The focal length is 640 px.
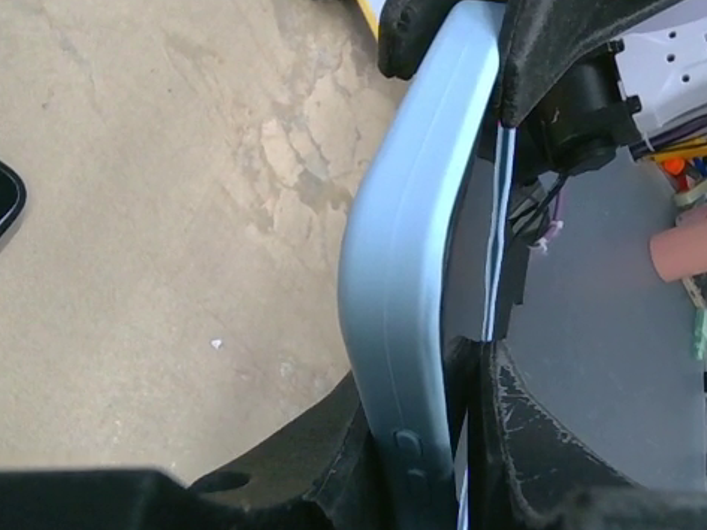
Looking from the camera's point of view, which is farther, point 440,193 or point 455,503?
point 455,503

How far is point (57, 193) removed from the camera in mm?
323

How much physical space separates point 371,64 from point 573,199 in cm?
28.5

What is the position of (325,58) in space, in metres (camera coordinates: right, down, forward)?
(-0.019, -0.148, 0.469)

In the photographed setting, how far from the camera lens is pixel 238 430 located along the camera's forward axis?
351 mm

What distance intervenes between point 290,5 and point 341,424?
42.0 centimetres

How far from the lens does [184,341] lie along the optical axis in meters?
0.344

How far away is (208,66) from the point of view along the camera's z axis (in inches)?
15.70

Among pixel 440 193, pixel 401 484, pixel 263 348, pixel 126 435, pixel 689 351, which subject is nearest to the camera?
pixel 440 193

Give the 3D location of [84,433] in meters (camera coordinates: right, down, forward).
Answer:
(-0.113, 0.073, 0.304)

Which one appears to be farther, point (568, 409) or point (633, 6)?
point (568, 409)

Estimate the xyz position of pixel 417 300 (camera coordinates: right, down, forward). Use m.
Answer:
(0.007, 0.004, 0.072)

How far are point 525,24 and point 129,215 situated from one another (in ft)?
0.928

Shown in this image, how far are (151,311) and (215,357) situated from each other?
0.041 metres

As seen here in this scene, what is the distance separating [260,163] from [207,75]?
59 millimetres

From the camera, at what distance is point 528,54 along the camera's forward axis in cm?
9.6

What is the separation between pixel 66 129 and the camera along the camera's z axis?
0.334 m

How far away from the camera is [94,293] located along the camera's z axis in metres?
0.322

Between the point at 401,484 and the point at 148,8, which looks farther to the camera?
the point at 148,8

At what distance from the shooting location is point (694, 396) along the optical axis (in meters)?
0.755

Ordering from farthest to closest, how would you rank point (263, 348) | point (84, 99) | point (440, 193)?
point (263, 348) → point (84, 99) → point (440, 193)

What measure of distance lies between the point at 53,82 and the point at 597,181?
570 millimetres

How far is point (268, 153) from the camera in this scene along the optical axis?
41.1 centimetres
